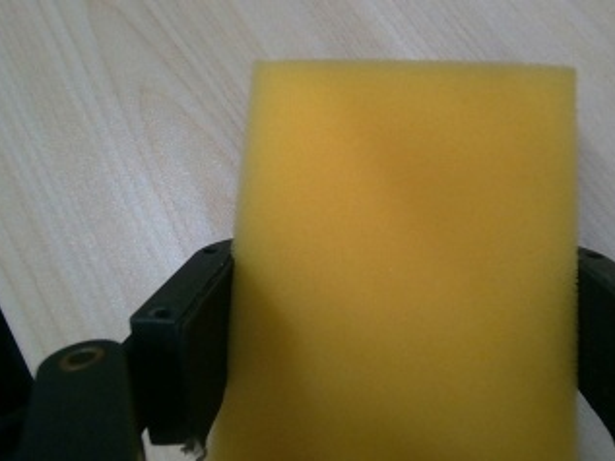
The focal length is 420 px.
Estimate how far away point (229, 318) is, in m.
0.084
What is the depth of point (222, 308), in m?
0.079
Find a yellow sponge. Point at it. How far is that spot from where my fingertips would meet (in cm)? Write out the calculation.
Where the fingertips would meet: at (385, 256), depth ≈ 11.2 cm
Yellow sponge: at (402, 324), depth ≈ 7.9 cm
Forward = object depth − fingertip depth = 7.9 − 11.2 = -3.3 cm
Right of the fingertips ≈ 0.1 cm
Down from the fingertips ≈ 1.1 cm
Distance = √(forward² + right² + down²) = √((-3.3)² + 0.1² + 1.1²) = 3.5 cm
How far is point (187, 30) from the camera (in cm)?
13.5
